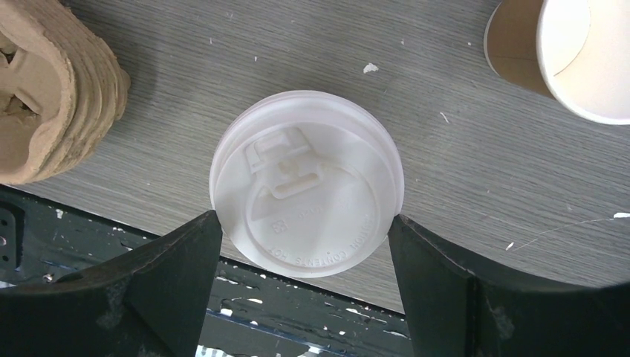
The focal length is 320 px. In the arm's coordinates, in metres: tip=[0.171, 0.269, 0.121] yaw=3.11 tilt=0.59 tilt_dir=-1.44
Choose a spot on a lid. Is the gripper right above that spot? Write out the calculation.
Lid: at (307, 189)
Spot straight below the gripper: (304, 221)
Gap right in the image ≈ 0.001 m
Gap up in the image ≈ 0.019 m
Image right, in the arm's axes = (cos(yaw), sin(yaw)) = (cos(3.11), sin(3.11)) = (-1.000, 0.032)
Image up, in the arm's axes = (-sin(yaw), cos(yaw)) = (-0.032, -1.000)
Move = gap right · image right + gap up · image up = 0.001 · (-1.000, 0.032) + 0.019 · (-0.032, -1.000) = (-0.002, -0.019) m
Target = tip + move = (0.171, 0.269) + (-0.002, -0.019) = (0.169, 0.250) m
Length of the move = √((-0.002)² + (-0.019)²) = 0.019 m
Lined up (within 0.02 m)? 0.019 < 0.02, so yes
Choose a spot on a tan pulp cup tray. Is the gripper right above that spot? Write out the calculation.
Tan pulp cup tray: at (64, 81)
Spot straight below the gripper: (304, 221)
Gap right in the image ≈ -0.130 m
Gap up in the image ≈ 0.063 m
Image right, in the arm's axes = (cos(yaw), sin(yaw)) = (cos(3.11), sin(3.11)) = (-1.000, 0.032)
Image up, in the arm's axes = (-sin(yaw), cos(yaw)) = (-0.032, -1.000)
Move = gap right · image right + gap up · image up = -0.130 · (-1.000, 0.032) + 0.063 · (-0.032, -1.000) = (0.128, -0.067) m
Target = tip + move = (0.171, 0.269) + (0.128, -0.067) = (0.299, 0.202) m
Length of the move = √(0.128² + (-0.067)²) = 0.144 m
Lined up (within 0.02 m)? 0.144 ≥ 0.02, so no
